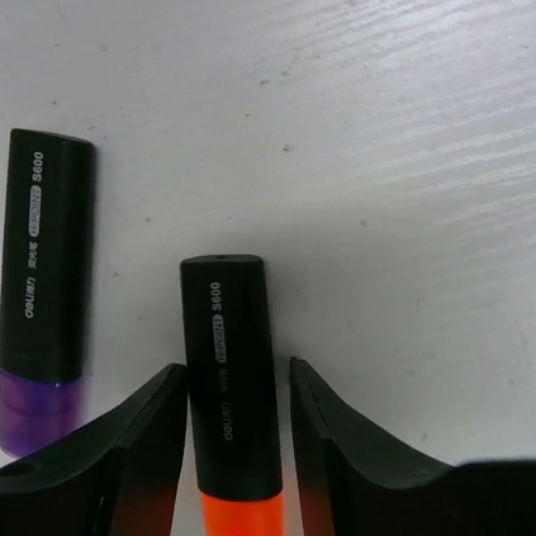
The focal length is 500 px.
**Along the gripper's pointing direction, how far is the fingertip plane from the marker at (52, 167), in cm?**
About 3.6 cm along the axis.

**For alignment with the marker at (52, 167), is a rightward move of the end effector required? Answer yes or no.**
No.

